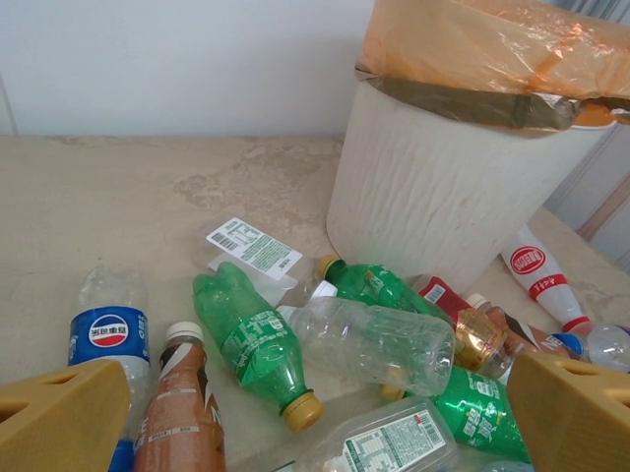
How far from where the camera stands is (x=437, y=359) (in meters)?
0.289

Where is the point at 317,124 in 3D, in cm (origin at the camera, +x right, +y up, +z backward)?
(1.2, 21.0, -73.8)

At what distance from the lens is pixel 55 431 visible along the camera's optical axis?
0.072m

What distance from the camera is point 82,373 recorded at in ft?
0.275

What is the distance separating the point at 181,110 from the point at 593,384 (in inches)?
25.76

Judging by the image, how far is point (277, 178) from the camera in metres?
0.594

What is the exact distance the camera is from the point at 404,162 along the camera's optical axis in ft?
1.183

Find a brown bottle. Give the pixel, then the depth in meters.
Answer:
(183, 403), 0.261 meters

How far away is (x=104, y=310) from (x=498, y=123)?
1.112 feet

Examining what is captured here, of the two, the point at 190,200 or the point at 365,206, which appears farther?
the point at 190,200

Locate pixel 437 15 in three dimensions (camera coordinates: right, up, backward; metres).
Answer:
(0.095, 0.164, -0.285)

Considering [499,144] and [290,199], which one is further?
[290,199]

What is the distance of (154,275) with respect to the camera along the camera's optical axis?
40.3 cm

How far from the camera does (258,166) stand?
0.607 meters

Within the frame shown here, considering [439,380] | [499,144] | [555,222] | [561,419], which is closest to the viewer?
[561,419]

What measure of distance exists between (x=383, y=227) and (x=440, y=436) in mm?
206

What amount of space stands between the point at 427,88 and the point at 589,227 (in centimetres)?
61.1

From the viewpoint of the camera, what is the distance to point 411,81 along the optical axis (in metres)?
0.320

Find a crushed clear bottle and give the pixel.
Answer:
[379, 345]
